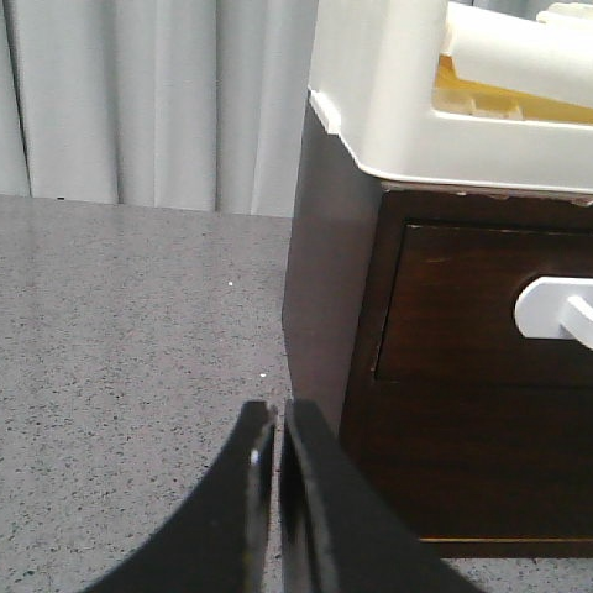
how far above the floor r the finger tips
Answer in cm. Roughly 20.4 cm.
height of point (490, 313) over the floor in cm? Roughly 15.7 cm.
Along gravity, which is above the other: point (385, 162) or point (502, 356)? Point (385, 162).
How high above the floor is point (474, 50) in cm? Roughly 26.3 cm.
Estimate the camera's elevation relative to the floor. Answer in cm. Roughly 28.5 cm.
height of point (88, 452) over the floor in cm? Roughly 0.0 cm.
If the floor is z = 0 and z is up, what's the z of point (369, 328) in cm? Roughly 14.6 cm.
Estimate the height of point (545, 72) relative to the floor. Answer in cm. Roughly 25.8 cm.
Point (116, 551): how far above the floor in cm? Roughly 0.0 cm.
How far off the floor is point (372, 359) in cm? Roughly 13.0 cm.
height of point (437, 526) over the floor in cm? Roughly 2.5 cm.
